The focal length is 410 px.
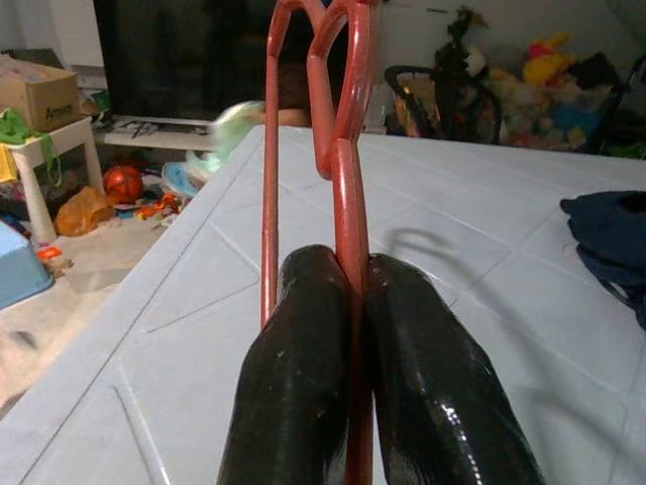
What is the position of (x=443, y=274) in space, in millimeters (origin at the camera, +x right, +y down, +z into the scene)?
(99, 28, 348)

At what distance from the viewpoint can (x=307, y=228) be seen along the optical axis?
40.1 cm

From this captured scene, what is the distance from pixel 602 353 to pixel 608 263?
108 millimetres

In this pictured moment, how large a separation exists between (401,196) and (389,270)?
1.381 feet

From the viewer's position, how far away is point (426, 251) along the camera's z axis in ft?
1.250

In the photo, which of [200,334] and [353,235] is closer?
[353,235]

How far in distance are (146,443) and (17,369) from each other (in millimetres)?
1208

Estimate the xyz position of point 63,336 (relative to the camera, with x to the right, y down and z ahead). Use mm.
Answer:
(-783, 286, 1218)

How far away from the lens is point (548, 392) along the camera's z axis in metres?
0.241

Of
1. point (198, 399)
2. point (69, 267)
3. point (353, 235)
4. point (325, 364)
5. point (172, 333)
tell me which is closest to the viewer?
point (325, 364)

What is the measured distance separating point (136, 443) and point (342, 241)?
0.163m

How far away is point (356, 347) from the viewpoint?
0.280ft

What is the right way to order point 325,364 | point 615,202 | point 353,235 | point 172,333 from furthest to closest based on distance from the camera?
point 615,202 → point 172,333 → point 353,235 → point 325,364

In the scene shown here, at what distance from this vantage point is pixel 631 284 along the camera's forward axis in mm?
328

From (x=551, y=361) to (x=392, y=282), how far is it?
0.792ft

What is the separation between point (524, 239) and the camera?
420mm

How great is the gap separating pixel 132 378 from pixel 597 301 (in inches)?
13.64

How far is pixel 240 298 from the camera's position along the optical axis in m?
0.293

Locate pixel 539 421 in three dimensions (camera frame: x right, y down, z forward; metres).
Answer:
(0.116, 0.098, 0.222)

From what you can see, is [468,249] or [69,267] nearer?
[468,249]

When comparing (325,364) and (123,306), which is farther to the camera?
(123,306)

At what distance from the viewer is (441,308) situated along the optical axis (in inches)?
2.82

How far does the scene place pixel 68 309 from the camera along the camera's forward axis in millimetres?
1324
